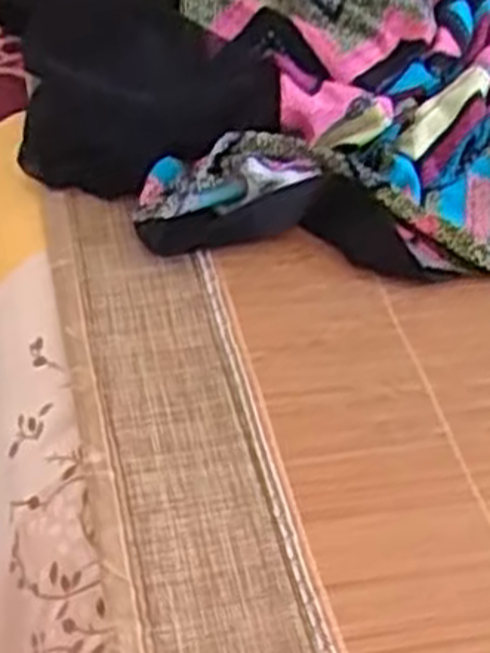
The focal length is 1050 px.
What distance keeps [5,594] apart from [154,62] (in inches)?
9.07

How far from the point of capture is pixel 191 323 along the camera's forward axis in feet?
1.28

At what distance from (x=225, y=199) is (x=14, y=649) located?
19.3 centimetres

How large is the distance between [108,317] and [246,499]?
9.7 cm

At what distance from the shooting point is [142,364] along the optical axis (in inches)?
14.59

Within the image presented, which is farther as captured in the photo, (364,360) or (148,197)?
(148,197)

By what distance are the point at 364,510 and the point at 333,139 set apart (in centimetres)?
16.8

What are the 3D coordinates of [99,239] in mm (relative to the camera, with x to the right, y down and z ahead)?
(-57, -34, 421)

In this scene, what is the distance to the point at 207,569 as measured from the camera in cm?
30.7

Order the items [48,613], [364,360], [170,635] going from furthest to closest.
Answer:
1. [364,360]
2. [48,613]
3. [170,635]

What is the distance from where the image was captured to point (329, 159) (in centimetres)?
43.1

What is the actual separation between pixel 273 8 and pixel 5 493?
227mm

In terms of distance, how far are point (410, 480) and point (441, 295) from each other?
0.10m

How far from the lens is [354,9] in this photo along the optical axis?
0.46 meters

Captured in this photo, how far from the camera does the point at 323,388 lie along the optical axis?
1.212 ft

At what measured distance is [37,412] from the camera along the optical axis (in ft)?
1.24

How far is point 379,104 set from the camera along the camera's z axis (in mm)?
446

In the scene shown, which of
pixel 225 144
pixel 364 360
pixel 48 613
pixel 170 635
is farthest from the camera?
pixel 225 144

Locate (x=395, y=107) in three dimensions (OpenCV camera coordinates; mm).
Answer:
(63, -90, 447)

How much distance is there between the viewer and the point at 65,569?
1.094 feet

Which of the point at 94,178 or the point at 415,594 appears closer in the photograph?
the point at 415,594

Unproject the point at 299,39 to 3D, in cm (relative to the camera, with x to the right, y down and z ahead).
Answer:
(2.2, -11.6, 44.3)

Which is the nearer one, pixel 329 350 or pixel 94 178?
pixel 329 350
